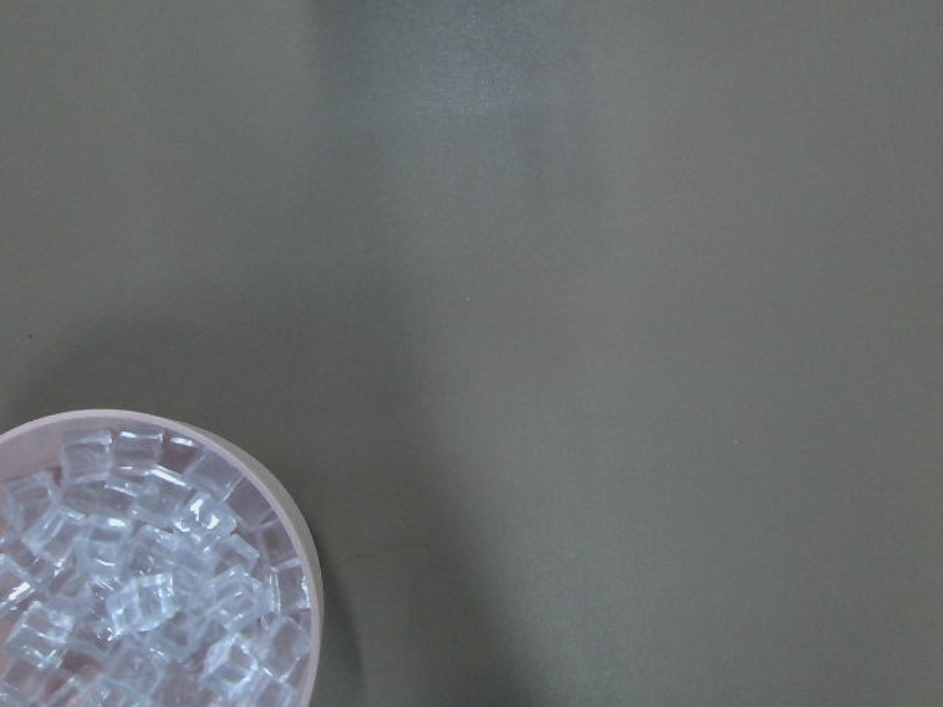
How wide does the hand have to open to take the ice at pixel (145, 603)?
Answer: 0.034 m
